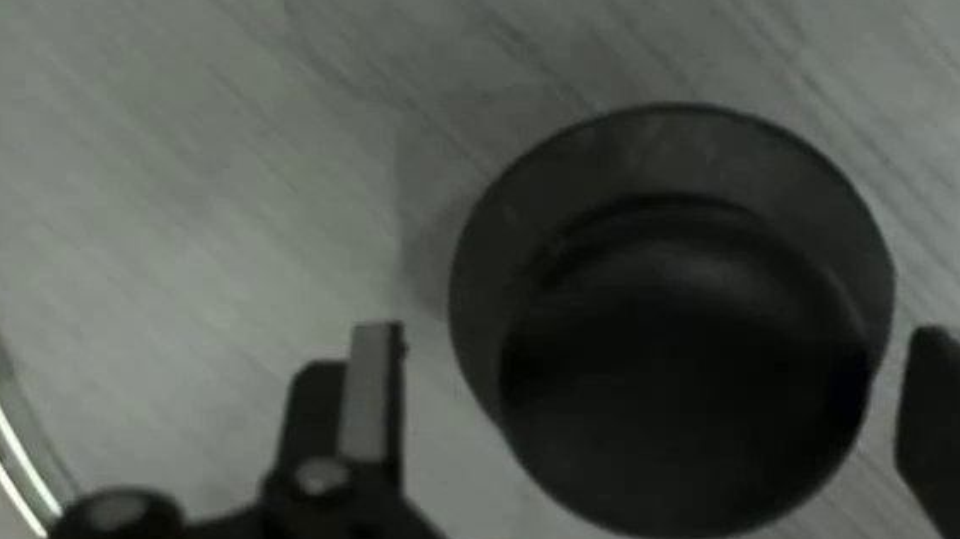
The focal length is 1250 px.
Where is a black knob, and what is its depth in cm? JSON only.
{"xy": [673, 281], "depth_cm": 15.4}
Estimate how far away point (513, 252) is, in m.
0.170
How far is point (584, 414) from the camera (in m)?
0.162
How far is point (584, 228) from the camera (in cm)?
15.9
